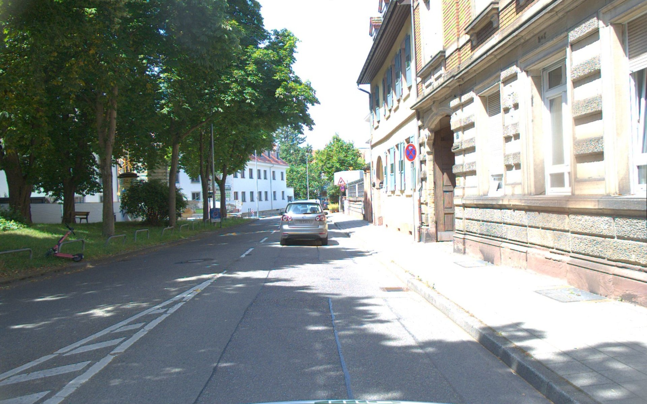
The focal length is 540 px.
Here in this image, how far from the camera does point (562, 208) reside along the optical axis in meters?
8.53

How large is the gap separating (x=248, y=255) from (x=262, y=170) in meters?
59.5

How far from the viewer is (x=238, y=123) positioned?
3322 centimetres

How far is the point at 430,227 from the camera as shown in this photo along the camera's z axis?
57.4 ft

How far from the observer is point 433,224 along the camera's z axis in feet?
57.3

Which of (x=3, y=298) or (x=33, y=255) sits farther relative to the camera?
(x=33, y=255)

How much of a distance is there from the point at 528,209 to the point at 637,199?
3.15 metres

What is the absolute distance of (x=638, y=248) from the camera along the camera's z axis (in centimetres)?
680

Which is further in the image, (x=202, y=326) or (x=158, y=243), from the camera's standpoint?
(x=158, y=243)

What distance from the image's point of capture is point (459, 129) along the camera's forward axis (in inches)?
538

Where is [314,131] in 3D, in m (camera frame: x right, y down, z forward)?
(-0.85, -3.76, 31.70)

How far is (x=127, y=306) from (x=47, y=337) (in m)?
1.93

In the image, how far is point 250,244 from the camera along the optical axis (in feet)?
69.0

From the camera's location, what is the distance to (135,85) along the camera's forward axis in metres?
25.2

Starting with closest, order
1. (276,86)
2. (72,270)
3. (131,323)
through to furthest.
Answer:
(131,323) → (72,270) → (276,86)

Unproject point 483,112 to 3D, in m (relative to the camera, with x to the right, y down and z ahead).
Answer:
(3.53, -1.88, 12.45)

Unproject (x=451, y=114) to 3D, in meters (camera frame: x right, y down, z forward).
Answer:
(3.30, -2.15, 14.65)

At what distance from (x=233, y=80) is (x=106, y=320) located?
22836mm

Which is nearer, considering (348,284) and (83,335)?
(83,335)

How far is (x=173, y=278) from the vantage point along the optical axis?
11764 mm

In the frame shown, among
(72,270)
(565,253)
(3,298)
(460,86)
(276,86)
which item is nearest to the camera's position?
(565,253)

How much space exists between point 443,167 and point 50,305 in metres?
12.1

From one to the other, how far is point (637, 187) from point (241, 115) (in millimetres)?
26110
